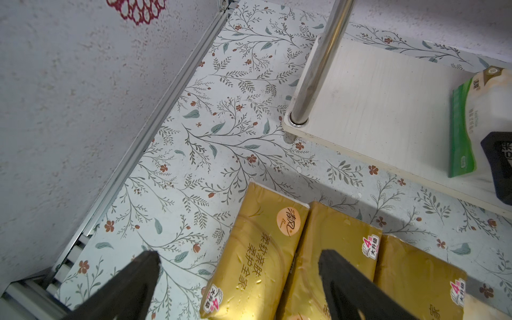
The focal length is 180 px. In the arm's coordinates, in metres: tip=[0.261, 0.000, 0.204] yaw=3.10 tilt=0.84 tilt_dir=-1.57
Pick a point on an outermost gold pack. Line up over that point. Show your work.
Outermost gold pack: at (263, 238)
Where the gripper would land: (248, 244)
Error right in the picture ≈ 0.019 m
Error up in the picture ≈ 0.006 m
Picture right, in the arm's axes = (cos(yaw), sin(yaw)) = (cos(3.10), sin(3.10)) = (-0.999, 0.042)
Picture up, in the arm's axes = (-sin(yaw), cos(yaw)) = (-0.042, -0.999)
Move = error right × picture right + error up × picture up = 0.019 × (-0.999, 0.042) + 0.006 × (-0.042, -0.999) = (-0.019, -0.005) m
Target = tip + move = (0.261, 0.000) + (-0.019, -0.005) = (0.242, -0.005) m
Length of the move = √((-0.019)² + (-0.005)²) = 0.01965 m
Lined up before the move (within 0.02 m)? 0.01965 < 0.02, so yes
